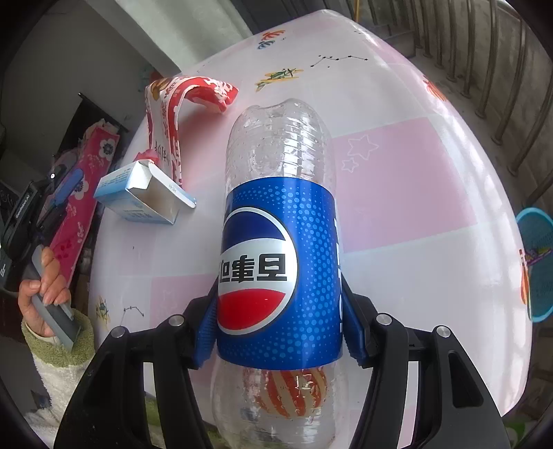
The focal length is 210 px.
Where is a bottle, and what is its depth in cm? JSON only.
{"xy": [276, 249], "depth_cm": 8.3}
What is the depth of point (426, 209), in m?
0.108
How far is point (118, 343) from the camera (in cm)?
5.5
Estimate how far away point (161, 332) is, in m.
0.066
